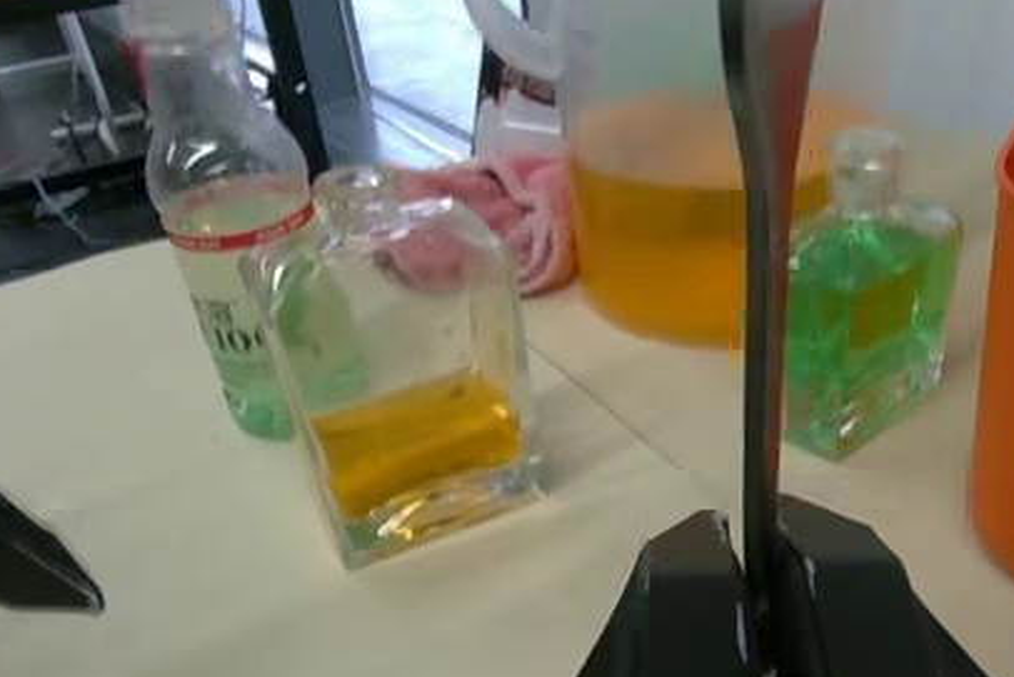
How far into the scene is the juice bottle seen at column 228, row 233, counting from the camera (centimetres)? 40.7 cm
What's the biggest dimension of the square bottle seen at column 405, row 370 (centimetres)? 14.5 cm
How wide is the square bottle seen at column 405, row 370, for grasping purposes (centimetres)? 8.9 cm
